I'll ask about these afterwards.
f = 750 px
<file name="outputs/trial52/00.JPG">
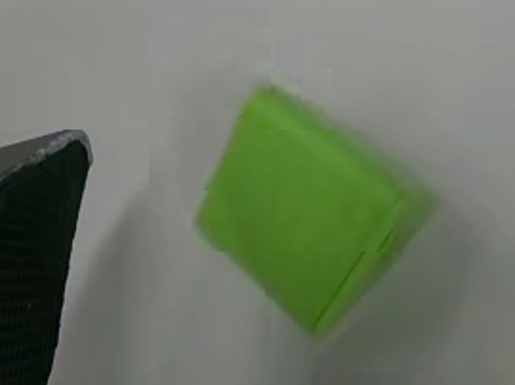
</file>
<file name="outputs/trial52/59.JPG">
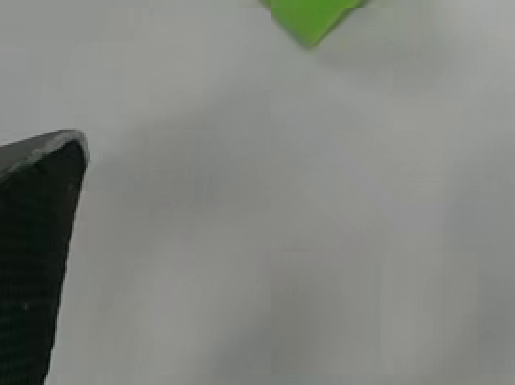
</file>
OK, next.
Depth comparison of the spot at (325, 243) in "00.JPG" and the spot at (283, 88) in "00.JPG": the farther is the spot at (283, 88) in "00.JPG".
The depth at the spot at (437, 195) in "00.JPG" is one hundred twenty-nine millimetres.
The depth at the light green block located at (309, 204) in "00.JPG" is one hundred nine millimetres.
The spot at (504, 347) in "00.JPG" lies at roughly one hundred sixteen millimetres from the camera.
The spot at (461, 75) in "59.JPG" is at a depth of one hundred fifty-two millimetres.
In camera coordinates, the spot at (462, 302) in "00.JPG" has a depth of one hundred twenty-one millimetres.
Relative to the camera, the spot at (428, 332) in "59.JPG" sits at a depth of one hundred forty-six millimetres.
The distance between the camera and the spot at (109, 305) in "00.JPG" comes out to one hundred twenty-four millimetres.
